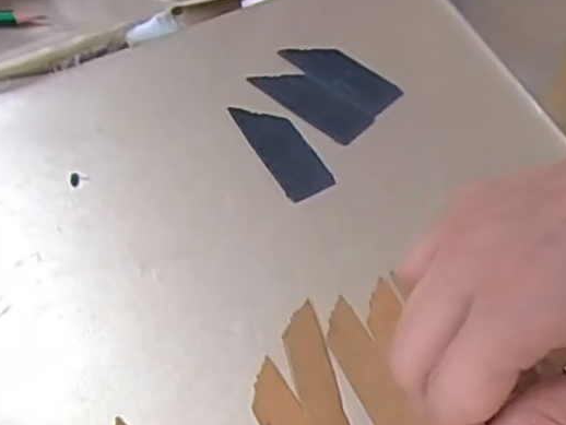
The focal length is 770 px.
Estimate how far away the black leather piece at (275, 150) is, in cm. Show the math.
Edge pixels: (232, 107), (302, 202)
True size ≈ 5.5 cm
Apparent size = sqrt((302 - 232)^2 + (202 - 107)^2) = 118 px
Depth = focal length * true size / apparent size = 770 * 5.5 / 118 = 35.9 cm
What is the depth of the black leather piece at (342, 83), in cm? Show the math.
Edge pixels: (289, 49), (387, 108)
True size ≈ 5.7 cm
Apparent size = sqrt((387 - 289)^2 + (108 - 49)^2) = 114 px
Depth = focal length * true size / apparent size = 770 * 5.7 / 114 = 38.5 cm
